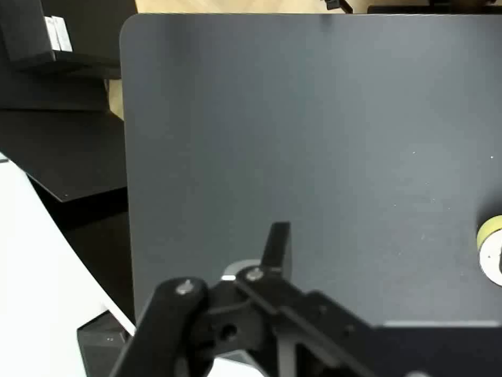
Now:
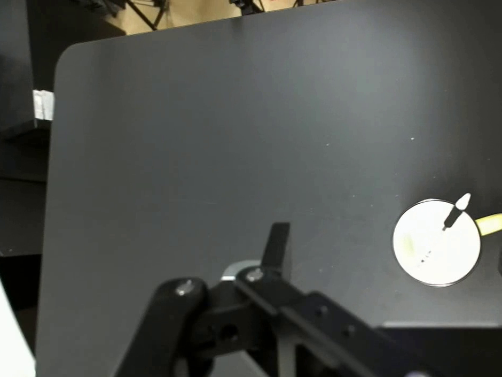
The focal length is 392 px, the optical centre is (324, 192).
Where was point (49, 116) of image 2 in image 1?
[65, 47]
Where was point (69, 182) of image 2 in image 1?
[149, 155]
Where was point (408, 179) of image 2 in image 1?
[483, 188]
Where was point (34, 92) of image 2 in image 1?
[46, 19]
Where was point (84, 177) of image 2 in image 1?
[165, 152]
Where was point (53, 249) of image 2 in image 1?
[139, 214]
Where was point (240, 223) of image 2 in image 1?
[326, 209]
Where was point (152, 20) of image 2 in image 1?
out of view
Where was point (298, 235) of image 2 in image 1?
[380, 224]
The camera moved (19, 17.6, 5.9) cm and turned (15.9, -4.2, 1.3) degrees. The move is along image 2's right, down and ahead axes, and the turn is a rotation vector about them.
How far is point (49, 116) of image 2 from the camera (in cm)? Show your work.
Match in image 1: (65, 47)
Lens distortion: small
Without the rotation = (65, 47) rotated by (-15.9, 4.2, -1.3) degrees = (116, 170)
Parallax in x = 116 - 49 = 67 px
Pixels from centre = 116 - 324 = -208 px
Depth = (focal length × move right - pixels from centre × move ahead) / parallax = (392 × 19 - (-208) × 5.9) / 67 = (7448 - (-1227.2)) / 67 = 8675.2 / 67 = 129.5 cm
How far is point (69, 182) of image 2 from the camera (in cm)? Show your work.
Match in image 1: (149, 155)
Lens distortion: small
Without the rotation = (149, 155) rotated by (-15.9, 4.2, -1.3) degrees = (181, 268)
Parallax in x = 181 - 69 = 112 px
Pixels from centre = 181 - 324 = -143 px
Depth = (focal length × move right - pixels from centre × move ahead) / parallax = (392 × 19 - (-143) × 5.9) / 112 = (7448 - (-843.7)) / 112 = 8291.7 / 112 = 74.0 cm
